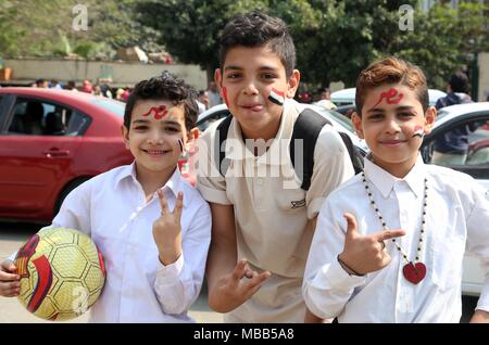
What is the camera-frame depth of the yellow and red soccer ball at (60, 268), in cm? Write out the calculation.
Edge pixels: (59, 227), (59, 321)
Real span across the line of sight ≈ 30.4 cm
Span in the image = 321 − 227 = 94 px
Focal length ≈ 650 px
Distance = focal length × real span / span in the image = 650 × 30.4 / 94 = 210.2 cm
